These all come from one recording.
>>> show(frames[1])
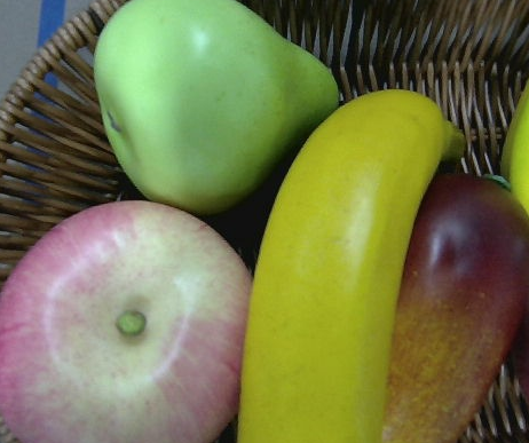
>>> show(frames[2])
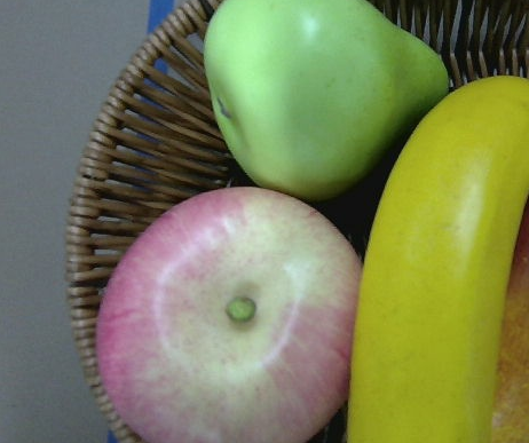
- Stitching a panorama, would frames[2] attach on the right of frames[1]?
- no
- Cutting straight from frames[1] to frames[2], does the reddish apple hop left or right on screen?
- right
